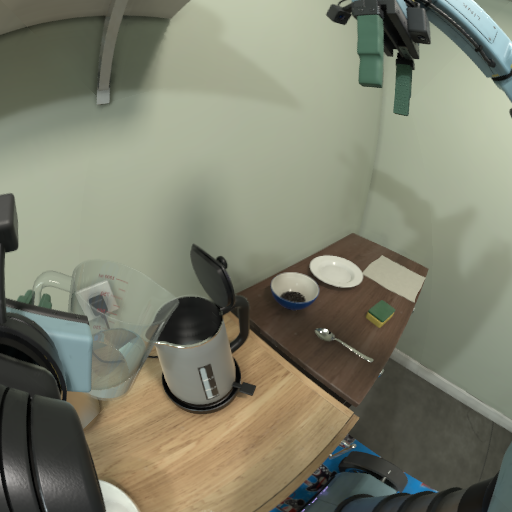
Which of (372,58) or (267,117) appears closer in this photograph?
(372,58)

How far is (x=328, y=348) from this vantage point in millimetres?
549

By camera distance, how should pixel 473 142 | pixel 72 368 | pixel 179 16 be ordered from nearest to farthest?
pixel 72 368 → pixel 179 16 → pixel 473 142

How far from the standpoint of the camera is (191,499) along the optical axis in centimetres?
21.4

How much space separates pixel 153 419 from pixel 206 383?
17.3 cm

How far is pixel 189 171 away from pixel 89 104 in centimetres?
25.9

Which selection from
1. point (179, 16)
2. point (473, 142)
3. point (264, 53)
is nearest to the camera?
point (179, 16)

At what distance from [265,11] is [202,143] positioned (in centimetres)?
42.7

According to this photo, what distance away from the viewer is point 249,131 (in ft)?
1.65

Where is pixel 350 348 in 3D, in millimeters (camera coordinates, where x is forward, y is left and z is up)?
(534, -254, -249)

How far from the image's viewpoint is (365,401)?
1.07 meters

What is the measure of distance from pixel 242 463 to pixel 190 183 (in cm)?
58.6

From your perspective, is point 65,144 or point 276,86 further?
point 276,86

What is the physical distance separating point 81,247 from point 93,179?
13.4 cm

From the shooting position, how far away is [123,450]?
0.27 meters

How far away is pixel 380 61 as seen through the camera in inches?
4.61

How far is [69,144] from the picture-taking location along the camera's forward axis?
25.7 centimetres

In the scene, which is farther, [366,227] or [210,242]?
[366,227]

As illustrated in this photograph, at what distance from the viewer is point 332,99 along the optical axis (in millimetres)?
647

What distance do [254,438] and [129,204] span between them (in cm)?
52.6

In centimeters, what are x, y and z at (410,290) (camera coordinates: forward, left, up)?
(77.4, -64.2, -14.3)

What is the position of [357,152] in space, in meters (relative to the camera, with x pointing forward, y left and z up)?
(0.918, -0.483, 0.493)

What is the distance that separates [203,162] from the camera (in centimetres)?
46.2
